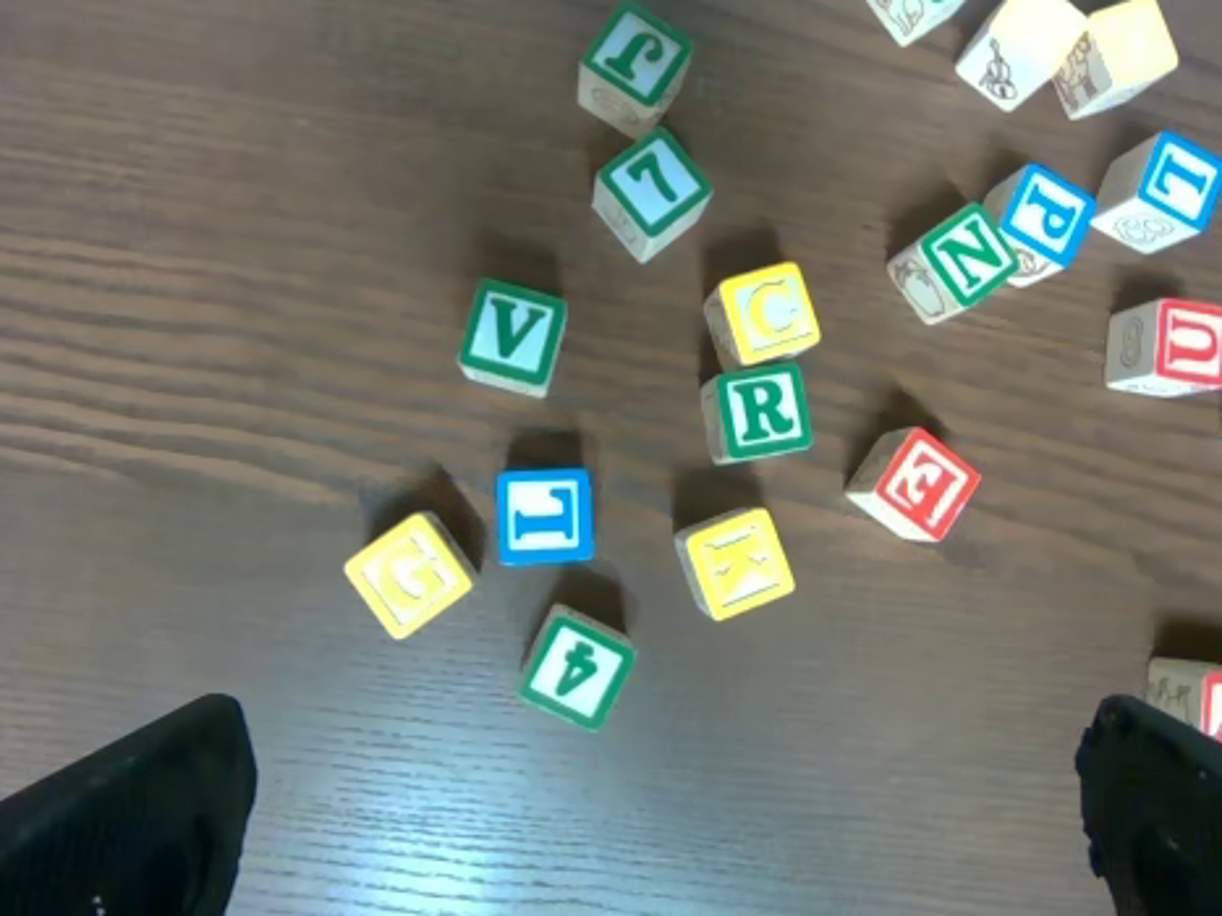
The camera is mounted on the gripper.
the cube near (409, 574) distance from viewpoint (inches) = 10.7
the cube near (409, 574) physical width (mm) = 32
